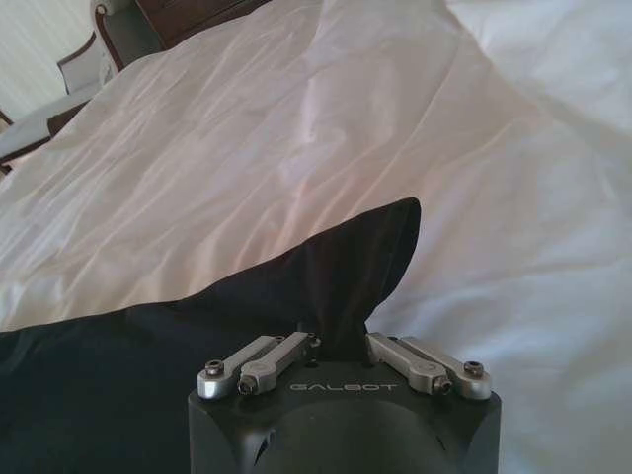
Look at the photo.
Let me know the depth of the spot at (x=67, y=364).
It's roughly 353 mm from the lens.

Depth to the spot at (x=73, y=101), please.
The camera is 3168 mm from the spot at (x=73, y=101).

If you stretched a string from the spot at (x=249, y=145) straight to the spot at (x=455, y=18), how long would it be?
It's about 388 mm.

